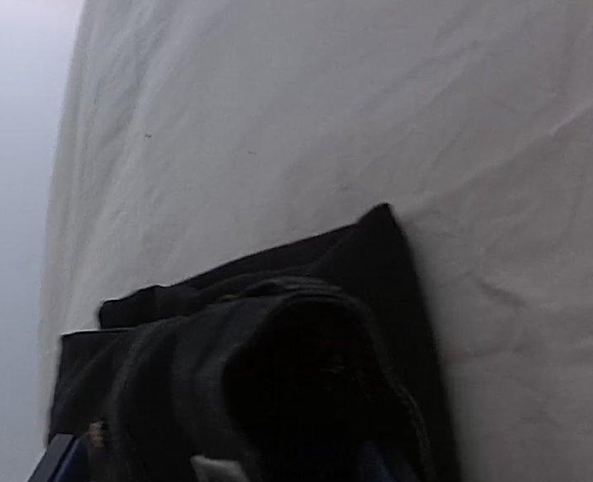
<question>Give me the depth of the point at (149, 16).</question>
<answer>Around 16.0 inches.</answer>
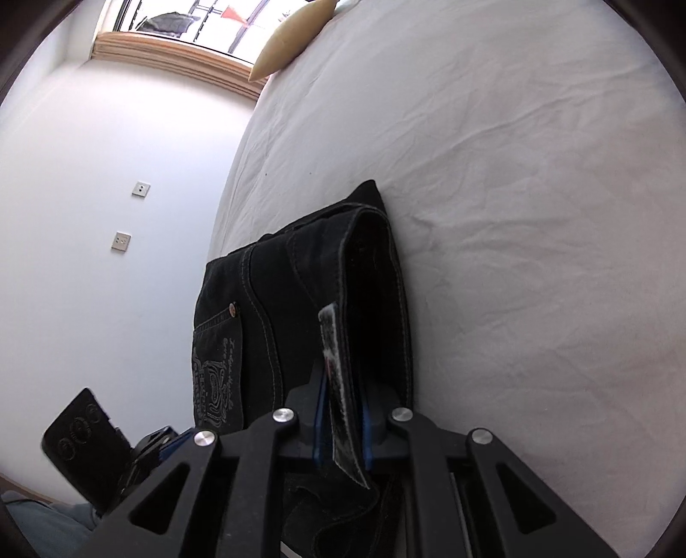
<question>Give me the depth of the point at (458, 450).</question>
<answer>Around 2.5 inches.</answer>
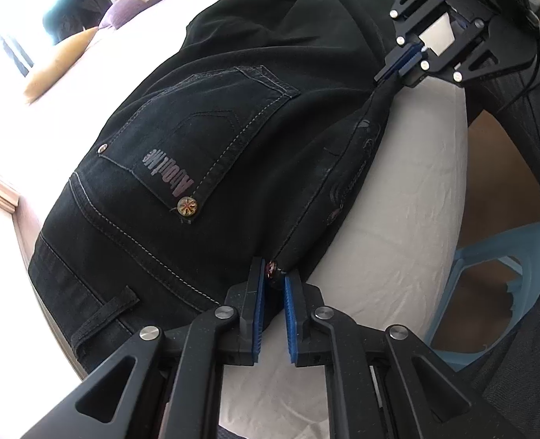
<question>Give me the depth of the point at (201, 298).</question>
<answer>Around 4.2 inches.</answer>
